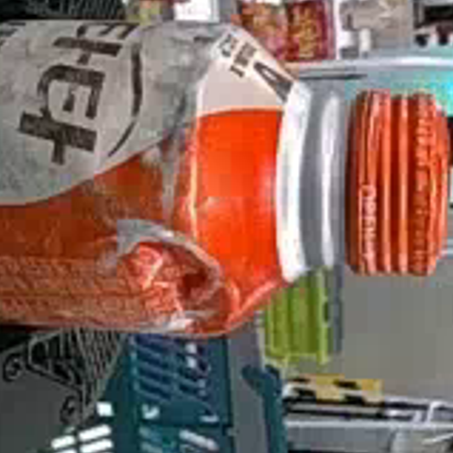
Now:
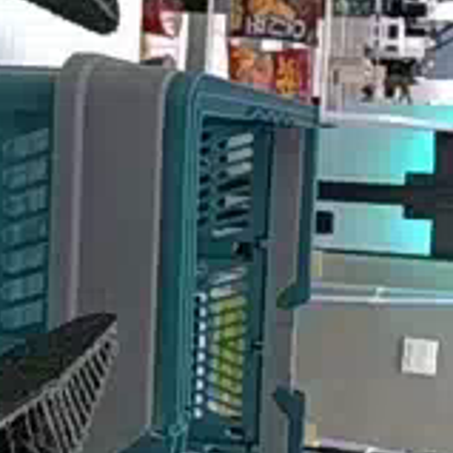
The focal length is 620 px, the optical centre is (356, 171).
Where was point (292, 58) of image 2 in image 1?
[307, 8]
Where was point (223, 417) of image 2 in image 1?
[196, 398]
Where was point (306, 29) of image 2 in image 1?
out of view
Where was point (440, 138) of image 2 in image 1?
out of view
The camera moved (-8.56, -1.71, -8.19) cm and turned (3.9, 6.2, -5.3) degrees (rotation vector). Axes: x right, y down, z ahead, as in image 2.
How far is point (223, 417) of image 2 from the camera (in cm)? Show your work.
Same point in image 1: (196, 398)
Lens distortion: small
With the camera's turn undone = (196, 398) rotated by (-3.9, -6.2, 5.3) degrees = (92, 437)
Shift in x = 92 - 223 = -131 px
Pixels from centre = 92 - 356 = -264 px
Depth = (focal length · move right - pixels from centre · move ahead) / shift = (620 · (-8.56) - (-264) · (-8.19)) / (-131) = (-5307.2 - 2162.16) / (-131) = -7469.36 / (-131) = 57.0 cm
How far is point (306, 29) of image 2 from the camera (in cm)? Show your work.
Same point in image 1: out of view, so can't triangulate
Depth ≈ 158.0 cm
